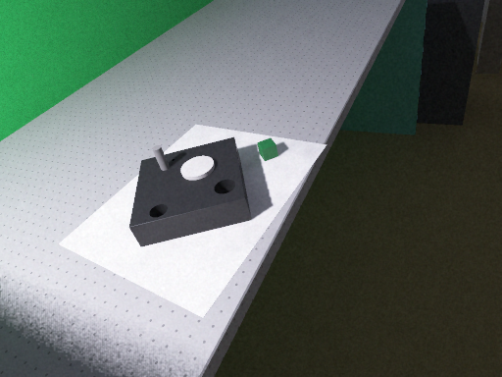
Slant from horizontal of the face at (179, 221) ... 90 degrees
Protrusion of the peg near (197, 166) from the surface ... 0.007 m
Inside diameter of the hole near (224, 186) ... 0.032 m
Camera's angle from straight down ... 51 degrees
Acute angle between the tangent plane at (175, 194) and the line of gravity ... 90 degrees
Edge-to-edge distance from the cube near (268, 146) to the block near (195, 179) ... 0.036 m
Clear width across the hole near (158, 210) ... 0.027 m
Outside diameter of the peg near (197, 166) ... 0.054 m
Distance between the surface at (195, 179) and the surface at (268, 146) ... 0.140 m
